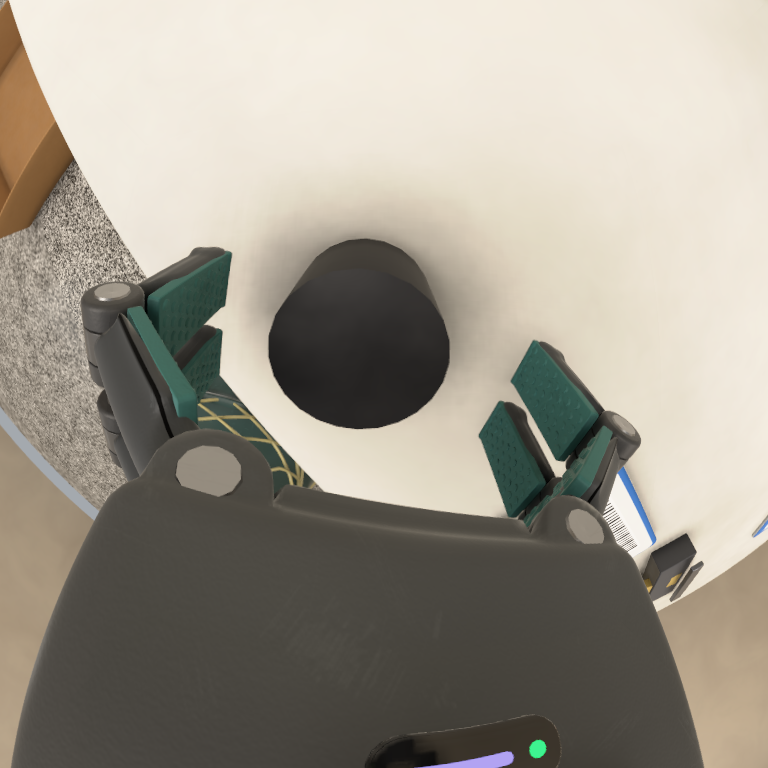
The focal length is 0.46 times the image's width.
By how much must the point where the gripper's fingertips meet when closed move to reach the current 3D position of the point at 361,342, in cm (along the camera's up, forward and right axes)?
(0.2, -2.2, -0.3)

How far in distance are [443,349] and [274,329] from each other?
54 mm

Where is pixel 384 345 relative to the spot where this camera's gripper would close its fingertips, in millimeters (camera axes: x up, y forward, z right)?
(1, -21, 4)

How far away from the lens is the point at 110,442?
0.247 feet

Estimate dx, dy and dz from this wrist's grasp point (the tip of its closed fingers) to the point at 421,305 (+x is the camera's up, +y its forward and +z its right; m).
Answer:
(0.012, -0.026, 0.015)

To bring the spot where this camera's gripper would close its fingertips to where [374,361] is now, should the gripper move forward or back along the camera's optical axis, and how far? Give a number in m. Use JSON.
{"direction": "back", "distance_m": 0.018}

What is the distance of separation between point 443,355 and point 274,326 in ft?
0.179

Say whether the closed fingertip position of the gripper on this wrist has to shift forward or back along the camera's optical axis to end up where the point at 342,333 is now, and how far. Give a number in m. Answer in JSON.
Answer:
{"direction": "back", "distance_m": 0.024}

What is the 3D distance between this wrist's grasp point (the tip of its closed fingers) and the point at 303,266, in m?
0.053

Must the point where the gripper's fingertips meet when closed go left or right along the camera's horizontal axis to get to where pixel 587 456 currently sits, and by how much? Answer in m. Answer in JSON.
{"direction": "right", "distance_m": 0.050}

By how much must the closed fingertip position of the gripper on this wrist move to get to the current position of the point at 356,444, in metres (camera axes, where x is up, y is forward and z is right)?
(-0.046, 0.074, -0.012)

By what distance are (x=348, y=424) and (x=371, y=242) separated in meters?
0.072

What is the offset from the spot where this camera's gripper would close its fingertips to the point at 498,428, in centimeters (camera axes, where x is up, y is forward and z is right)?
(-2.9, 0.9, 5.1)

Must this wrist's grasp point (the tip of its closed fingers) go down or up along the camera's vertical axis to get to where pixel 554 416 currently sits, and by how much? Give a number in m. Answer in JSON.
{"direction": "down", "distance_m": 0.021}

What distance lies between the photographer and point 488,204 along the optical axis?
0.130 meters

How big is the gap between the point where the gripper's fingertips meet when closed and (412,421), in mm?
75

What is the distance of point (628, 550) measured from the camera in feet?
0.939

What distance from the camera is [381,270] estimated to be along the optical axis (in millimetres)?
99

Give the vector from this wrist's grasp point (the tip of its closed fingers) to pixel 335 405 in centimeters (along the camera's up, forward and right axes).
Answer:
(-1.8, -0.9, -1.2)

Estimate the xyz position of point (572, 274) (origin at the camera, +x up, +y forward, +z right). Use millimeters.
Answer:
(52, 146, 90)
